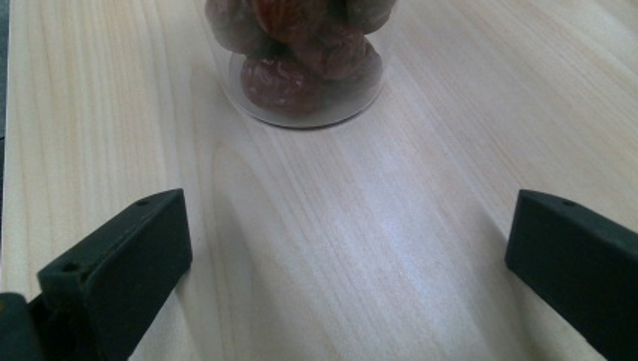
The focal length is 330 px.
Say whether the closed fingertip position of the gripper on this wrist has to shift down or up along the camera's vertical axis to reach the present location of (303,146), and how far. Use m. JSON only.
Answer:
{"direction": "up", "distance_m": 0.020}

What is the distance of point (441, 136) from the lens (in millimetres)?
116

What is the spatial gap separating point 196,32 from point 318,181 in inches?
3.51

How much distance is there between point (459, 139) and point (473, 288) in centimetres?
5.1

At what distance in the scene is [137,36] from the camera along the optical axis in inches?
5.48

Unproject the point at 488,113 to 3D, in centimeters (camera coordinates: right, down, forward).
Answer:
(6.3, -2.5, 12.0)

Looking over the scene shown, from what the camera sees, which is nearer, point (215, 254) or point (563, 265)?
point (563, 265)

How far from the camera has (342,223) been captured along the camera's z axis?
0.101 metres

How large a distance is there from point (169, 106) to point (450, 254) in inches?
4.35

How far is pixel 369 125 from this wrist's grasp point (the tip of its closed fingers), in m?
0.030

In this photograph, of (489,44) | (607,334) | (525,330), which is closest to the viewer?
(607,334)

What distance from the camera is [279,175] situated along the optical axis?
109 millimetres

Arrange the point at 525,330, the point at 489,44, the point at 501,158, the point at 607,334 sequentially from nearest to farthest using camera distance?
1. the point at 607,334
2. the point at 525,330
3. the point at 501,158
4. the point at 489,44

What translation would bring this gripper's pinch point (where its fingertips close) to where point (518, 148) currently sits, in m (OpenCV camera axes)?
(0.061, -0.020, 0.001)

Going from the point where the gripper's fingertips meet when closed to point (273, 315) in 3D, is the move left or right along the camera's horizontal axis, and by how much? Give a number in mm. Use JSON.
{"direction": "left", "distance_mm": 21}

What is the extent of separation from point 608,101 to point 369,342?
0.126 m

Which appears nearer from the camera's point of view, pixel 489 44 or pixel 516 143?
pixel 516 143

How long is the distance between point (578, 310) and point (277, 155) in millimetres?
89

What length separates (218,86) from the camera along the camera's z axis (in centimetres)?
12.6

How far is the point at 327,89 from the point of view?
103mm

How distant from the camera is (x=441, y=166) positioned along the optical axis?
0.110 meters

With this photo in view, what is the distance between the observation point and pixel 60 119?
120 mm

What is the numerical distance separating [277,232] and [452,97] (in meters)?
0.083

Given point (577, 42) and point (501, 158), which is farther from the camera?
point (577, 42)

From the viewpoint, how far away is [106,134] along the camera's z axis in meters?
0.117

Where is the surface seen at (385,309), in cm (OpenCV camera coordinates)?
(1.9, 3.5, 9.0)

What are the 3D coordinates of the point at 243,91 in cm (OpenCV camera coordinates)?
(-2.6, -3.1, 11.3)
